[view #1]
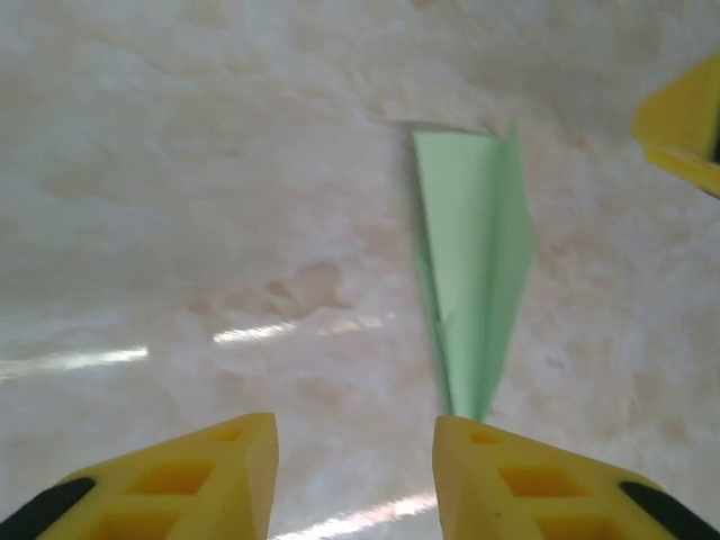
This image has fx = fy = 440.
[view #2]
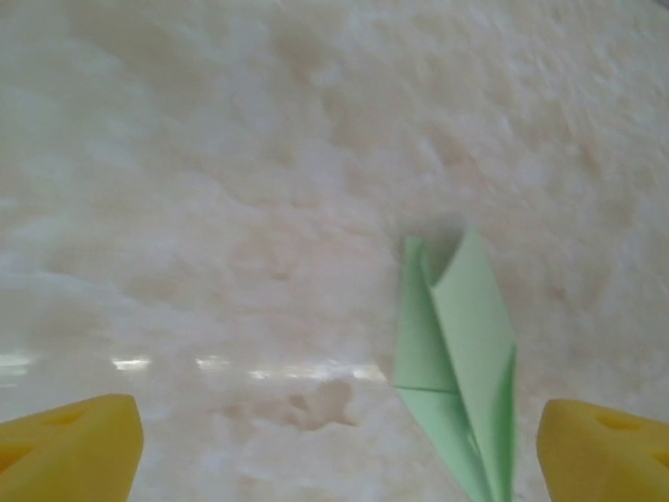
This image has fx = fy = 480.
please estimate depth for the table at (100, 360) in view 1 Somewhere near 18.6 cm.
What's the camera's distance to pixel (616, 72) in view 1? Pixel (616, 72) in view 1 sits about 32.4 cm away.
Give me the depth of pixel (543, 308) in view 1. 27.5 cm or so.
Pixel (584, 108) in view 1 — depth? It's roughly 30.8 cm from the lens.
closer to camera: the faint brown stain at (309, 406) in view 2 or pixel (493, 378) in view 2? The faint brown stain at (309, 406) in view 2 is in front.
